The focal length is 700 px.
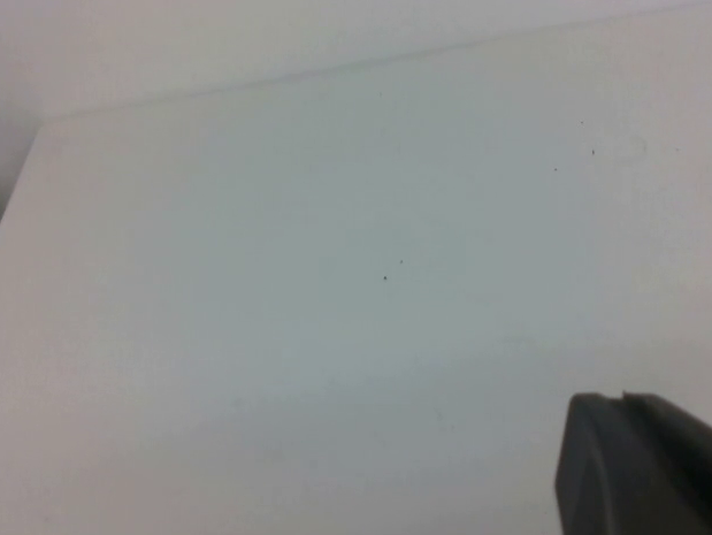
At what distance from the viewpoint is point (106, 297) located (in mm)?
431

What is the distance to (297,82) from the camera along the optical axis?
615 millimetres

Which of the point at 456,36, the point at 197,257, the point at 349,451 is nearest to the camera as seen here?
the point at 349,451

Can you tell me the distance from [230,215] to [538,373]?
24.1 centimetres

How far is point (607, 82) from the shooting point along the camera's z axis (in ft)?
1.711

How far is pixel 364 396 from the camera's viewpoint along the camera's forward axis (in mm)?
335

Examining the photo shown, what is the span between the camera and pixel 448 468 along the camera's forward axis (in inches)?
11.68

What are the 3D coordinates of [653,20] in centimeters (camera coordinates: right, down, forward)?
(24.7, -20.5, 58.6)

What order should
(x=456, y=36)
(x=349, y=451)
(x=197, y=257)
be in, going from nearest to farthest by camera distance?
(x=349, y=451) → (x=197, y=257) → (x=456, y=36)

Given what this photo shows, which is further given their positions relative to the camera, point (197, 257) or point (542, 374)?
point (197, 257)

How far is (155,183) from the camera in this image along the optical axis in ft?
1.725

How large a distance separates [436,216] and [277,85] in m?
0.253

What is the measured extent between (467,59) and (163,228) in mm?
292

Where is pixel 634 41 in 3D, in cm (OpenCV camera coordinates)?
(22.1, -18.0, 56.2)

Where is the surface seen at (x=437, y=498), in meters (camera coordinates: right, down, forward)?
(0.033, 0.095, 0.287)

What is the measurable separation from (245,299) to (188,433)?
0.093 meters

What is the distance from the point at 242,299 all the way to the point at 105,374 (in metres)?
0.084

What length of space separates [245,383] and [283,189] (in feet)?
0.576

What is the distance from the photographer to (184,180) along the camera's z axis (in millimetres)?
523

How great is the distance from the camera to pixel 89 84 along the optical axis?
599 millimetres

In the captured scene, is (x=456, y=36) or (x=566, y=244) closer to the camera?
(x=566, y=244)

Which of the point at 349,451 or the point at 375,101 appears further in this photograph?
the point at 375,101

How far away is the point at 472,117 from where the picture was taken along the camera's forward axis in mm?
517
